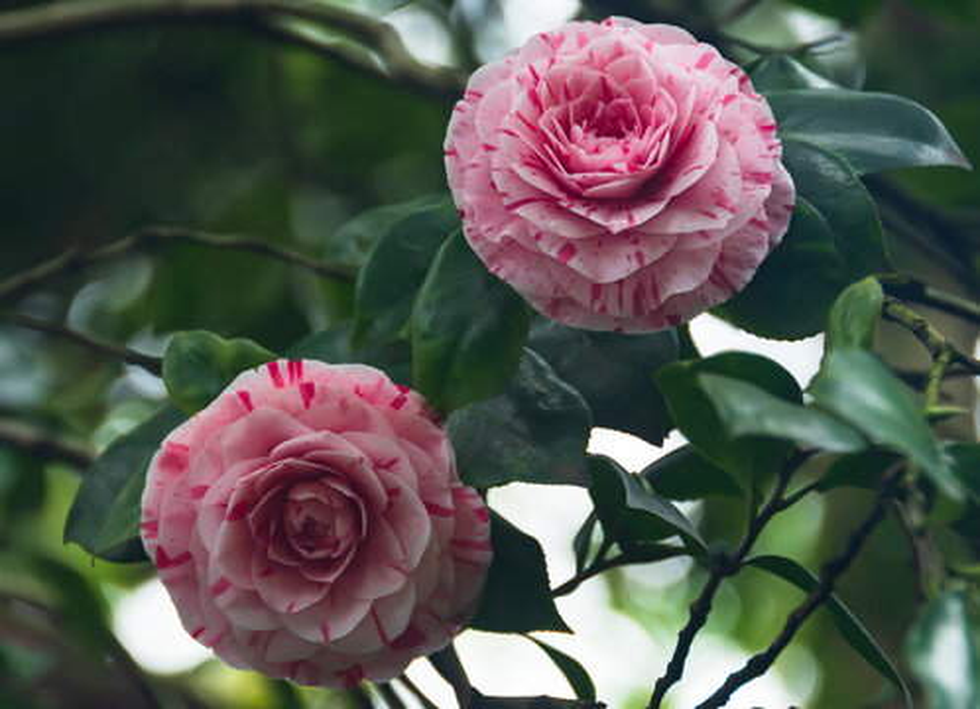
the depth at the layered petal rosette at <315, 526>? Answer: roughly 47.9 centimetres
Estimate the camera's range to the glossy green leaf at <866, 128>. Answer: roughly 53.2 centimetres
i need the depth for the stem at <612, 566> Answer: roughly 52.3 centimetres
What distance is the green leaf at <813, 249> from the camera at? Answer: roughly 50.8 centimetres
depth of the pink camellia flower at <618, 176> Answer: roughly 47.7 centimetres
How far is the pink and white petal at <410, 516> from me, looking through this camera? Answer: roughly 47.7 centimetres
